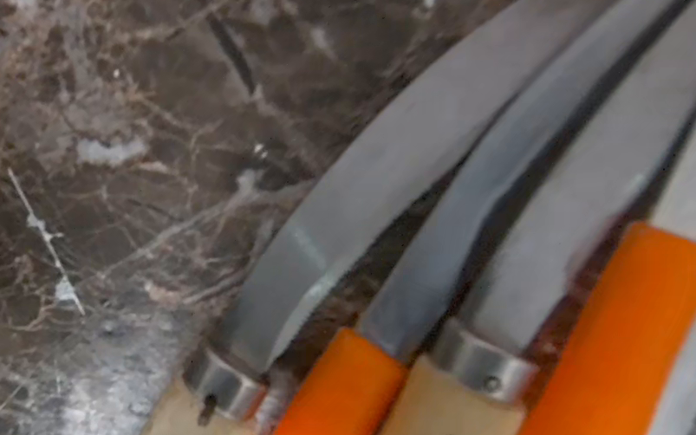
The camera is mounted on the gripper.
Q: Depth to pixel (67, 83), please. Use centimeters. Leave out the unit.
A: 11.7
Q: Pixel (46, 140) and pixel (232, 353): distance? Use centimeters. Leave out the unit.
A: 6.0
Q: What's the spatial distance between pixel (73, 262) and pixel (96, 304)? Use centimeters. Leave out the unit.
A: 1.1
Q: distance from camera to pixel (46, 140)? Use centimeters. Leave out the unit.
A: 11.8
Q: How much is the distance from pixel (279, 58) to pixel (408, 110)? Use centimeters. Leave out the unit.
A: 2.6
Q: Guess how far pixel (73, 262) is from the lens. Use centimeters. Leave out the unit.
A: 12.1
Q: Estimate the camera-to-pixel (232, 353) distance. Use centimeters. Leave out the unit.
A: 11.6
